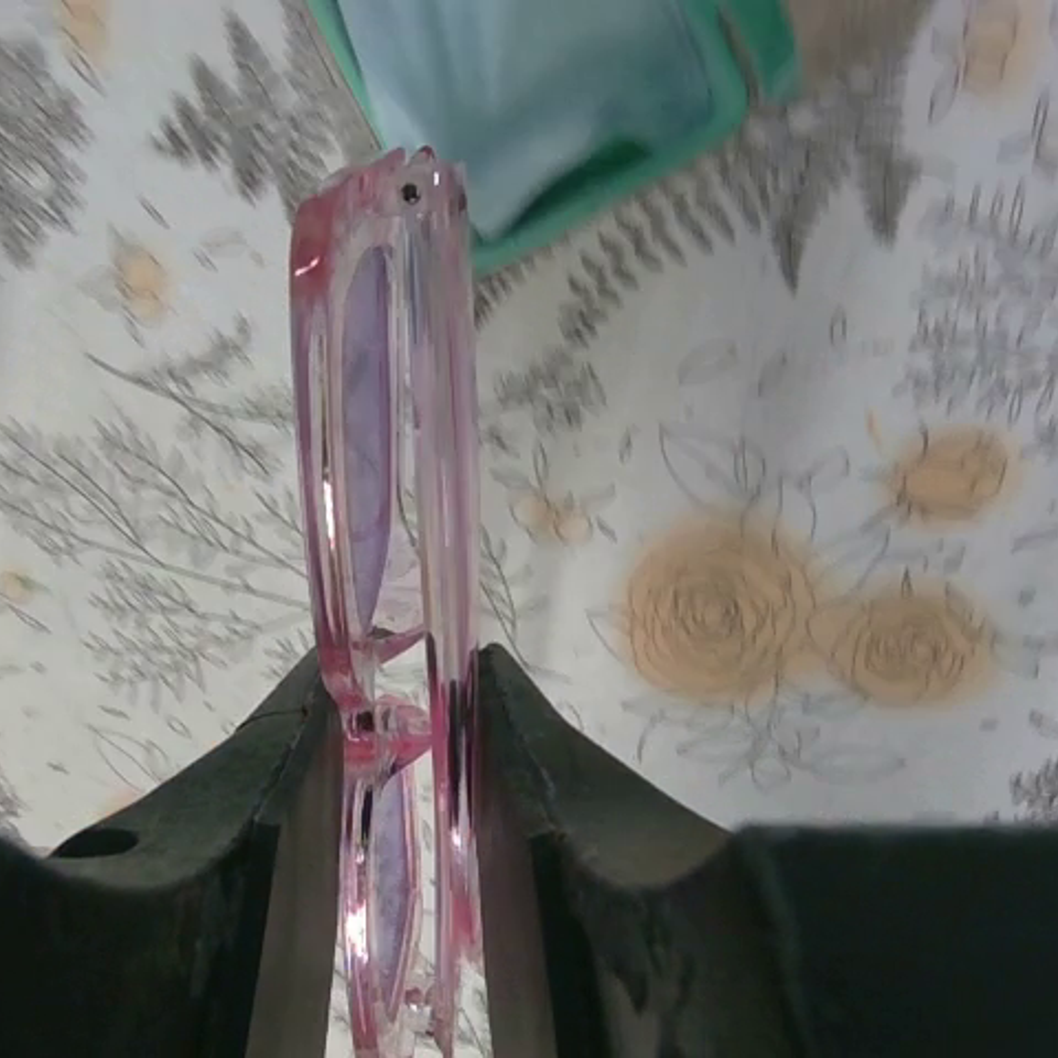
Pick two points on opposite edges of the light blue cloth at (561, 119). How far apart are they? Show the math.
Physical size ≈ 6.1 cm
Edge pixels: (373, 119), (708, 119)
Apparent size = 708 - 373 = 335 px
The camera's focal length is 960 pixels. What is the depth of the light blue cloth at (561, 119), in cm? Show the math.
Depth = focal length · physical size / apparent size = 960 · 6.1 / 335 = 17.5 cm
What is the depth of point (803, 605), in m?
0.212
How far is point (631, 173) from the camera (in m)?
0.177
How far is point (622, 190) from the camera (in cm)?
17.9
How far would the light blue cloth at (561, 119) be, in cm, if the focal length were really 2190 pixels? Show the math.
Depth = focal length · physical size / apparent size = 2190 · 6.1 / 335 = 39.9 cm
